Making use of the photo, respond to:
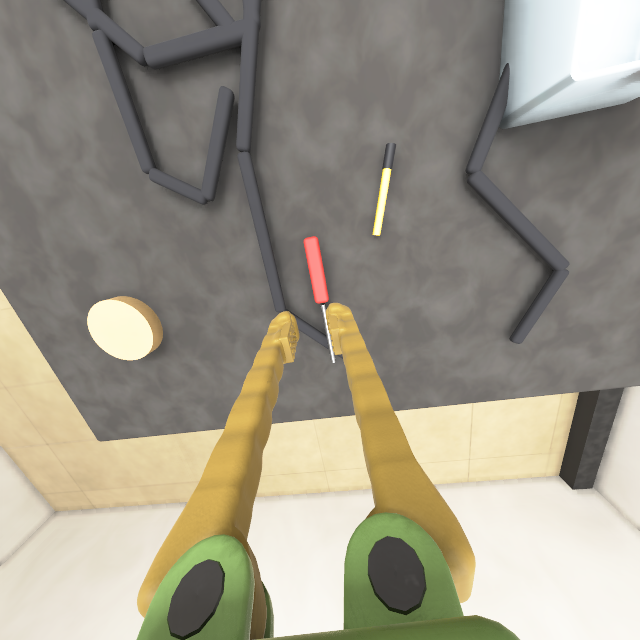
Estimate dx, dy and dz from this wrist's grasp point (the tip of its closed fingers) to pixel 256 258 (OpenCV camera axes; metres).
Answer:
(-0.084, -0.090, 0.151)

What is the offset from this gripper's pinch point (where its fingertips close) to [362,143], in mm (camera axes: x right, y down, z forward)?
(57, -214, 100)

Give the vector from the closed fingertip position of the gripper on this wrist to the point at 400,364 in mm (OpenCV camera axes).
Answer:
(137, 69, 198)

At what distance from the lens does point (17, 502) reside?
5.202 ft

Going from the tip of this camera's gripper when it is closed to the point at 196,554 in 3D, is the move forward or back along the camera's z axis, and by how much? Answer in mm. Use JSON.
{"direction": "back", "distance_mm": 127}

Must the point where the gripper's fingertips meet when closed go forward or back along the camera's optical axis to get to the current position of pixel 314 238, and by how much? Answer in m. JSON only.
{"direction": "forward", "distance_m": 0.127}

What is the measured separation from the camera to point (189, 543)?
5.0cm

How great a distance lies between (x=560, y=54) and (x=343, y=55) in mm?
194

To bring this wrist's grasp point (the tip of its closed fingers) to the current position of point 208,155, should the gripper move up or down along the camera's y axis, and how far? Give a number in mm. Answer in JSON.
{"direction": "up", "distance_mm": 196}

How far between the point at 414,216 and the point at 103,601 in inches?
89.98

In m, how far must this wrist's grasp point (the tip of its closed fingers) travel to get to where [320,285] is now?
0.149

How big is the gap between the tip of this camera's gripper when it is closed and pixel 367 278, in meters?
0.182

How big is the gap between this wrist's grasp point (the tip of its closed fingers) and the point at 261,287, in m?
0.191

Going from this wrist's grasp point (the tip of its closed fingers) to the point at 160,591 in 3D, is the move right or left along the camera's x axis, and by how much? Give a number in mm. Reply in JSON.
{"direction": "left", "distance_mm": 23}

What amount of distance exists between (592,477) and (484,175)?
2.009m

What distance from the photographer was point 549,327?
34.0 centimetres

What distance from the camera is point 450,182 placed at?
0.283m

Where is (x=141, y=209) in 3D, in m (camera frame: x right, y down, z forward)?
(-0.242, -0.150, 0.309)

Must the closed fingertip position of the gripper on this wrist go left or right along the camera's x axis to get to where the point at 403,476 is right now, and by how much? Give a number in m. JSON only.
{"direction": "right", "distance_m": 0.026}

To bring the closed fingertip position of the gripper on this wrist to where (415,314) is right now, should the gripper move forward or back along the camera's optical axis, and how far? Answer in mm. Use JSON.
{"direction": "forward", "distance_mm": 169}
